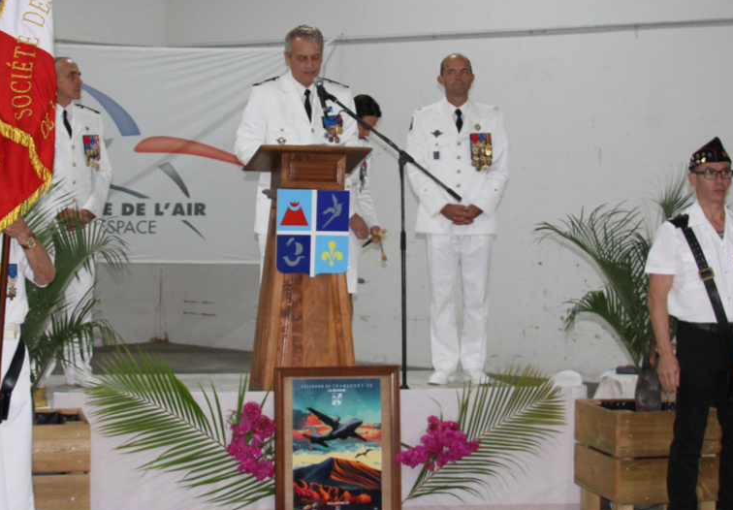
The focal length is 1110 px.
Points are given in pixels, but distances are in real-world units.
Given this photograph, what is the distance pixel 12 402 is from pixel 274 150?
171 cm

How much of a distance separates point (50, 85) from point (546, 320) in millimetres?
6033

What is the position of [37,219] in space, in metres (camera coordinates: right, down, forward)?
(-1.61, -0.17, 5.37)

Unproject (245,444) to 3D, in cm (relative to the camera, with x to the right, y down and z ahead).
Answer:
(-57, 89, 520)

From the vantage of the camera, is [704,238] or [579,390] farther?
[579,390]

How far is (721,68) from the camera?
29.1 ft

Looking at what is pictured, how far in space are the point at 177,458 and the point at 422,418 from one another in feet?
3.91

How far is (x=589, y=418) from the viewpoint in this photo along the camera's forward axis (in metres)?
5.47

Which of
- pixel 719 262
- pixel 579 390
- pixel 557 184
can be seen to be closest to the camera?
pixel 719 262

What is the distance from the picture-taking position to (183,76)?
9.85 meters

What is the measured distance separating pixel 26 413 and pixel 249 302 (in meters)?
6.82

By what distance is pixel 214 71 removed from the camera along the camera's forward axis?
32.4ft

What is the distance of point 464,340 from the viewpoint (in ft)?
21.2

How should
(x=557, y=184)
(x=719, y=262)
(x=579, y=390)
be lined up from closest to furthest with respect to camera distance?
(x=719, y=262), (x=579, y=390), (x=557, y=184)

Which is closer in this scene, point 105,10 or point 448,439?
point 448,439

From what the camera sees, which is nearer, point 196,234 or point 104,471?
point 104,471

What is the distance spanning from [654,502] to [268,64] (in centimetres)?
589

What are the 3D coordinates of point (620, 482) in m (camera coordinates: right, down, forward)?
(1.15, 1.03, 5.10)

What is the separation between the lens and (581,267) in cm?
940

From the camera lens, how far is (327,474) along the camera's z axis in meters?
5.19

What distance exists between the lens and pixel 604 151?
9345 mm

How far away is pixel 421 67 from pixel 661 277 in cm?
558

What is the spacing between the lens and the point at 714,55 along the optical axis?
891cm
